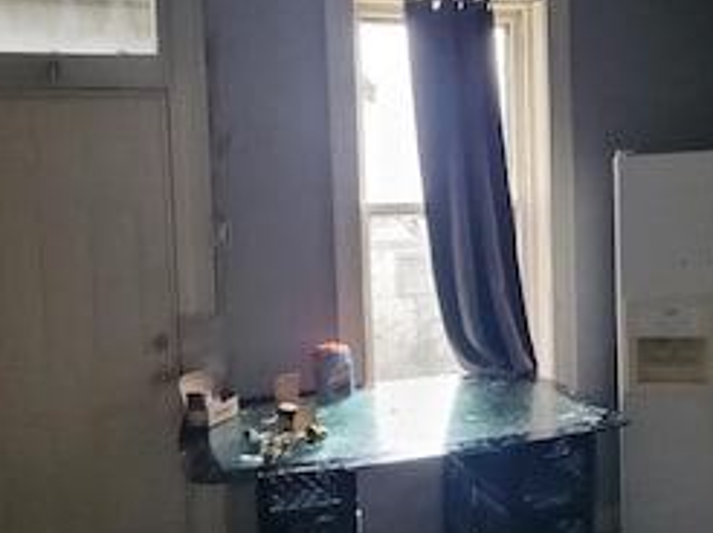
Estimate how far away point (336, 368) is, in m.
2.871
